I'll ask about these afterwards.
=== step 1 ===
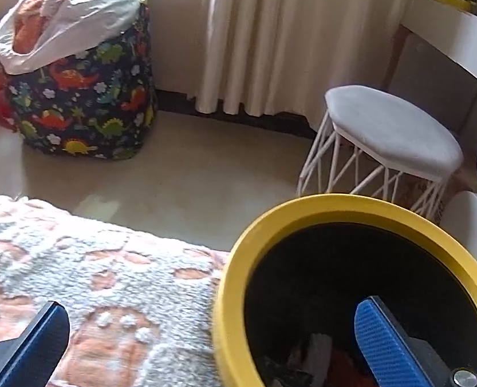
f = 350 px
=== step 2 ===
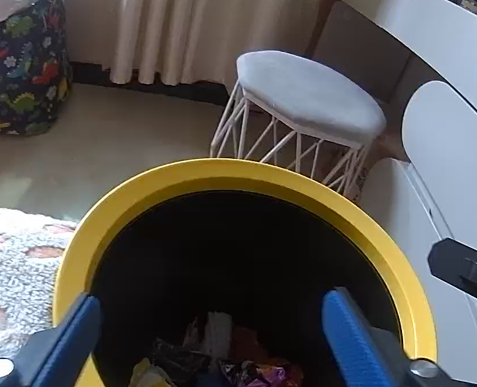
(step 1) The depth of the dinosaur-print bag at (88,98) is 0.958 m.
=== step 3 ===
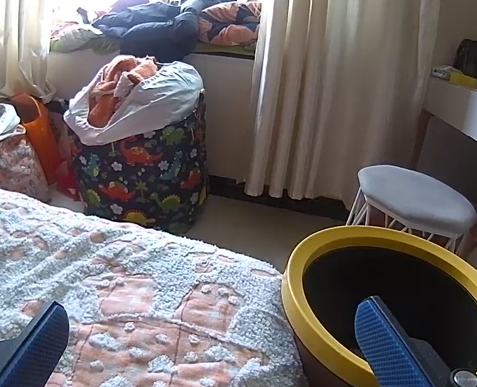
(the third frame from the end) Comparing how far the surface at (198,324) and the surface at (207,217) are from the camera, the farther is the surface at (207,217).
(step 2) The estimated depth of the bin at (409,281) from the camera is 0.263 m.
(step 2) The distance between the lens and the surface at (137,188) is 0.260 m.
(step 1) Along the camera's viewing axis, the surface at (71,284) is 0.233 m out.
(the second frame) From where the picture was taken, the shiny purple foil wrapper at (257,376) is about 0.335 m away.
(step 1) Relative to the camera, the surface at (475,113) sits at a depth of 1.182 m.
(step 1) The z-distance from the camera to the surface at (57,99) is 0.943 m.
